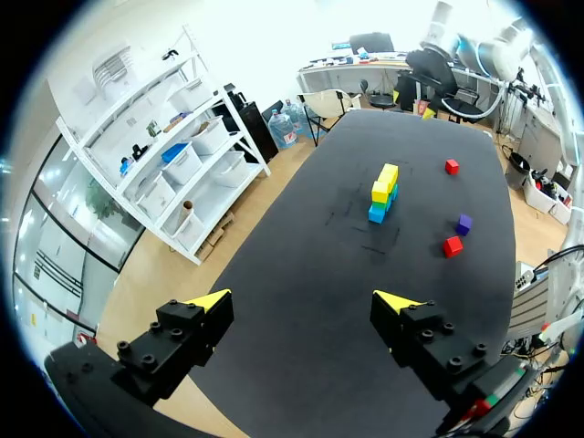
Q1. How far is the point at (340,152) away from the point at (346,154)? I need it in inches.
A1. approx. 0.9in

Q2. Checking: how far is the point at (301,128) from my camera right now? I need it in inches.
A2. approx. 81.3in

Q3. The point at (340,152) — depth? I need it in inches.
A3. approx. 23.8in

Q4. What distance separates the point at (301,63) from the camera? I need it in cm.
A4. approx. 212.3cm

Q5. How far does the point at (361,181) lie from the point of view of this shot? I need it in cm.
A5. approx. 50.1cm

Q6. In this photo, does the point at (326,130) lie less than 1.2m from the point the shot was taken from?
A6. no

